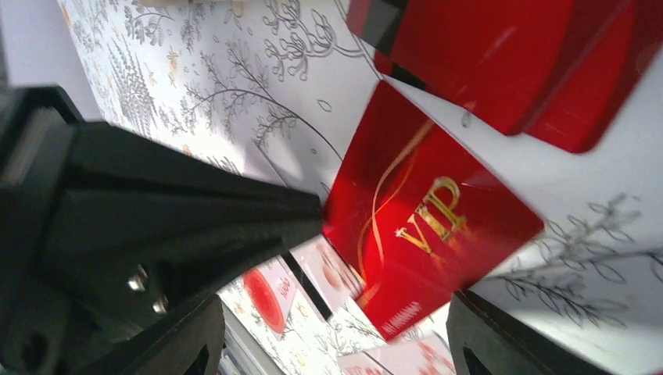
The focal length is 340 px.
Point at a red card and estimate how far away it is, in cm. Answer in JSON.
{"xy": [429, 222], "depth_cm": 9.4}
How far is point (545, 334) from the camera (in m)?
0.08
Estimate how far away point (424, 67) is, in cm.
7.8
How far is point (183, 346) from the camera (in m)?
0.07
